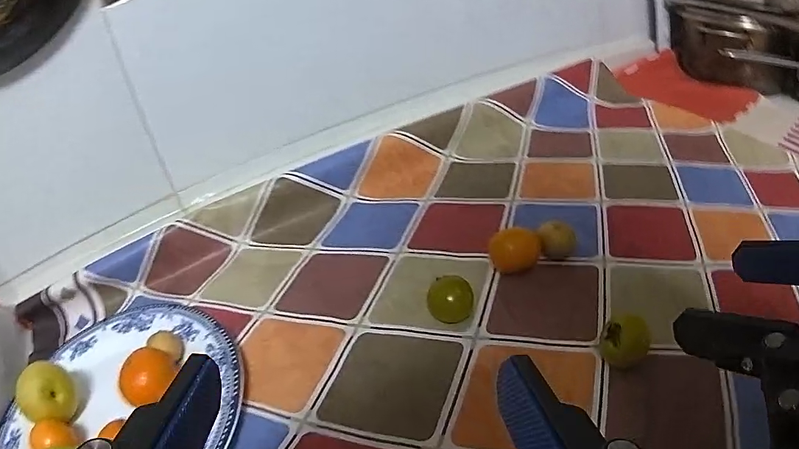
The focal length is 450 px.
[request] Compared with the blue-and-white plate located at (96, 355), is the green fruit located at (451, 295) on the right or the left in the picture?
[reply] right
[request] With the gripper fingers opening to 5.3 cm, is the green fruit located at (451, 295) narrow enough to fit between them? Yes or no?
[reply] yes
